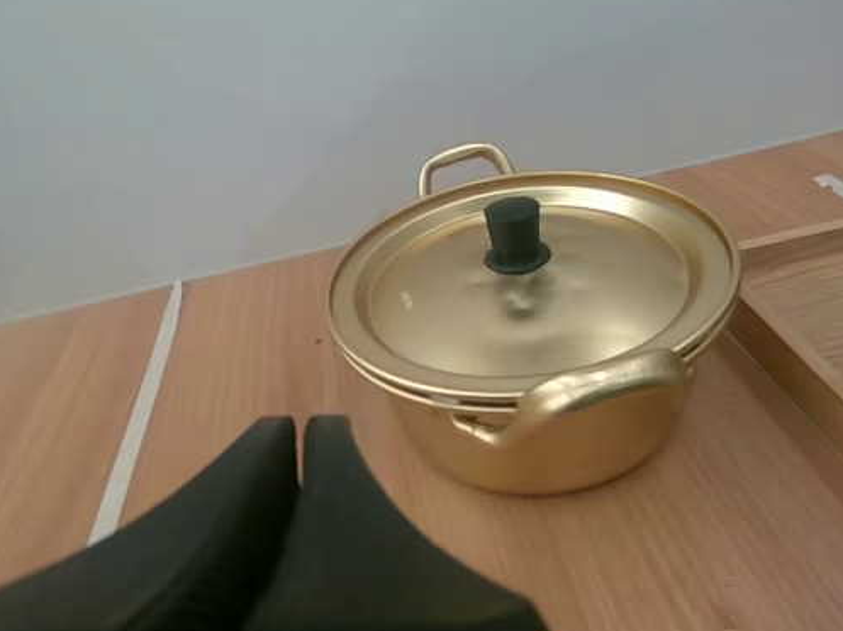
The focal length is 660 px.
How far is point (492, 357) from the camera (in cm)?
24.3
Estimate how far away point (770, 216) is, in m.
0.41
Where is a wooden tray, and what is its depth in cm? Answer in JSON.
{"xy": [825, 311], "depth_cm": 31.5}
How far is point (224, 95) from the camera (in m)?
0.43
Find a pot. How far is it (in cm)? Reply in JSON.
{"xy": [531, 316], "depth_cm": 25.1}
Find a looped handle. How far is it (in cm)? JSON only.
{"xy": [479, 150], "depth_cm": 36.1}
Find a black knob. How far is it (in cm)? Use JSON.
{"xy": [513, 217], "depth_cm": 26.3}
